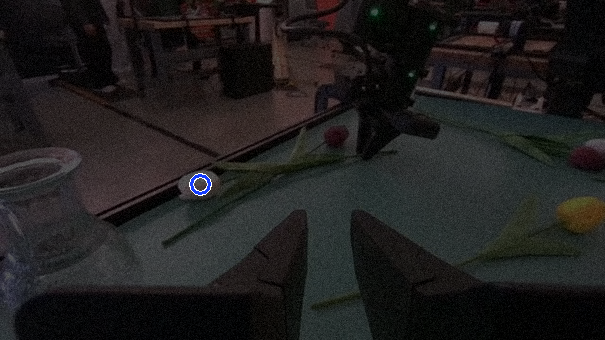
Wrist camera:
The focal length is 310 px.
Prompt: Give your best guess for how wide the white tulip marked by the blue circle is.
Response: 4.6cm.

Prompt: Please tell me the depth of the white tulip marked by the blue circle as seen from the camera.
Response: 35.1cm.

